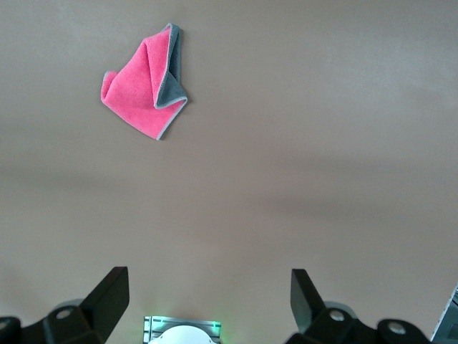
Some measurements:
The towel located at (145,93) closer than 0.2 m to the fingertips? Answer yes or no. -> No.
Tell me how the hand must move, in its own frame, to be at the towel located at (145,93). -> 0.144 m to the left, 0.166 m up and 0.371 m forward.
